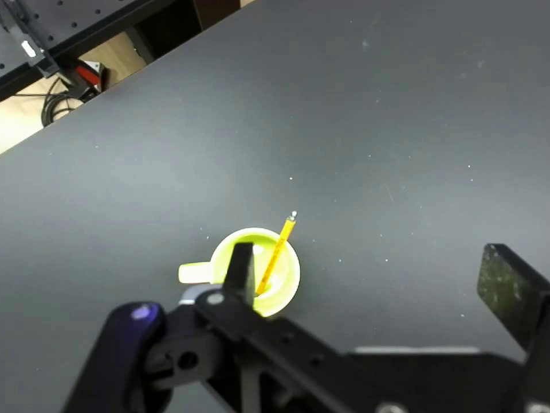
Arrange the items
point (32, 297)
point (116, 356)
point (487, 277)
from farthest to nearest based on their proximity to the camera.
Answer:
point (32, 297)
point (487, 277)
point (116, 356)

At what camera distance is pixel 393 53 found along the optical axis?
1.731ft

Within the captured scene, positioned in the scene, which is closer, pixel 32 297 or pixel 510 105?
pixel 32 297

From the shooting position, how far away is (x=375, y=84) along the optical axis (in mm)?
524

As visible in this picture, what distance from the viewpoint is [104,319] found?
0.493 meters

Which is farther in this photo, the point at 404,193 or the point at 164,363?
the point at 404,193

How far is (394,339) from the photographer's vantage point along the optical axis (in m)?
0.500

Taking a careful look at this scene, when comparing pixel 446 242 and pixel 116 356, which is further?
pixel 446 242

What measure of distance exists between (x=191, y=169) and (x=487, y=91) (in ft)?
1.267

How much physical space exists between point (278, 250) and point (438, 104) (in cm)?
28.7

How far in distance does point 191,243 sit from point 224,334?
1.341 ft

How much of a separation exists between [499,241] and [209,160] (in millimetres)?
372

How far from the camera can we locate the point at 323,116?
518mm

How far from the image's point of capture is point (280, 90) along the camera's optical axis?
1.703 ft

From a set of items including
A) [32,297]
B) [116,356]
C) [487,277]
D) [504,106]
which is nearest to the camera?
[116,356]

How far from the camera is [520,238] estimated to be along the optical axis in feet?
1.691

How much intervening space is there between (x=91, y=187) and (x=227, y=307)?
17.45 inches

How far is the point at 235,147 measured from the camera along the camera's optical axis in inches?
20.15

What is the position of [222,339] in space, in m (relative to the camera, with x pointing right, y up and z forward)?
(-0.013, -0.034, 0.108)

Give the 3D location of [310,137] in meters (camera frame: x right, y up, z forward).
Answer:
(0.044, 0.085, 0.516)

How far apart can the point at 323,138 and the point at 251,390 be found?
0.442 meters

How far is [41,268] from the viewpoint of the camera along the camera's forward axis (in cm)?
49.4

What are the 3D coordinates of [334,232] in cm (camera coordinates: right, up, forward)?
(7.2, -3.1, 50.7)
